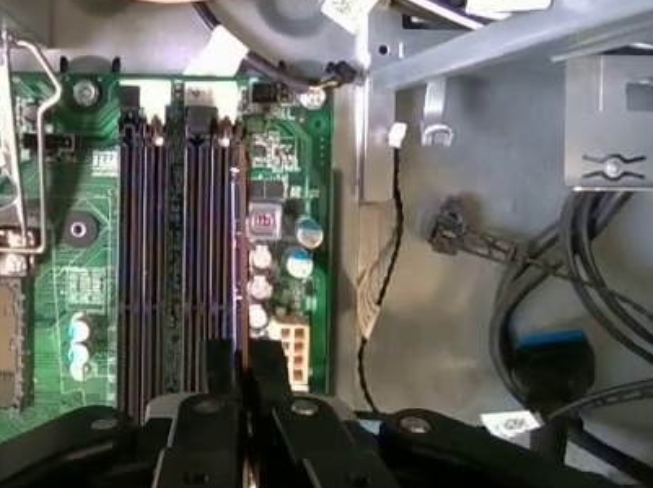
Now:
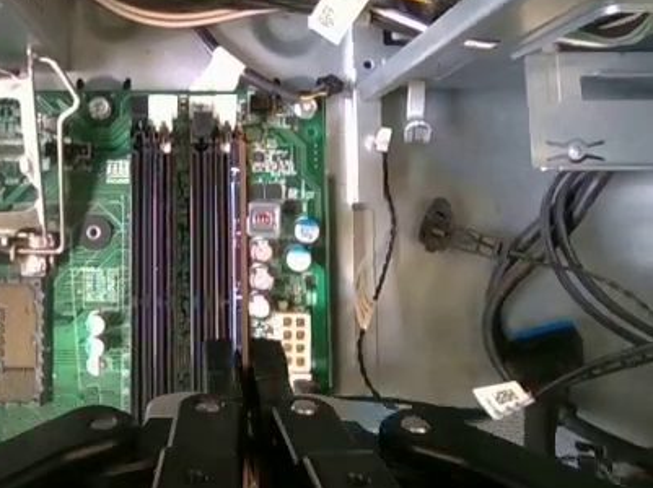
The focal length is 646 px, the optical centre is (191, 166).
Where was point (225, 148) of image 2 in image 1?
[223, 143]
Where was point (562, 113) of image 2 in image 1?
[602, 124]
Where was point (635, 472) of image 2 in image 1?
[642, 485]
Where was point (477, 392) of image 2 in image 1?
[485, 418]
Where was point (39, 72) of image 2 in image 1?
[17, 54]
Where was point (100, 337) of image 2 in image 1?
[83, 343]
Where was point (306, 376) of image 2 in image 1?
[303, 387]
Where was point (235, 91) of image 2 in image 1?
[235, 77]
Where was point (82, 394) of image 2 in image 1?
[64, 399]
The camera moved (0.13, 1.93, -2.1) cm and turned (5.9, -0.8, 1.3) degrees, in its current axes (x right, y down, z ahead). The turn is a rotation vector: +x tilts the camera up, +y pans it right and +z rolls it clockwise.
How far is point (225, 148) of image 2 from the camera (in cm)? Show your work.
In image 1: (223, 143)
Lens distortion: small
Without the rotation = (223, 143) rotated by (-5.9, 0.8, -1.3) degrees = (232, 209)
Disparity in y = 209 - 148 = 61 px
Pixels from centre = 209 - 166 = 43 px
Depth = (focal length × move down - pixels from centre × move ahead) / disparity = (646 × 1.93 - 43 × (-2.1)) / 61 = (1246.78 - (-90.3)) / 61 = 1337.08 / 61 = 21.9 cm
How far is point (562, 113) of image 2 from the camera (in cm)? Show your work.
In image 1: (602, 124)
Lens distortion: small
Without the rotation = (602, 124) rotated by (-5.9, 0.8, -1.3) degrees = (614, 181)
Disparity in y = 181 - 113 = 68 px
Pixels from centre = 181 - 166 = 15 px
Depth = (focal length × move down - pixels from centre × move ahead) / disparity = (646 × 1.93 - 15 × (-2.1)) / 68 = (1246.78 - (-31.5)) / 68 = 1278.28 / 68 = 18.8 cm
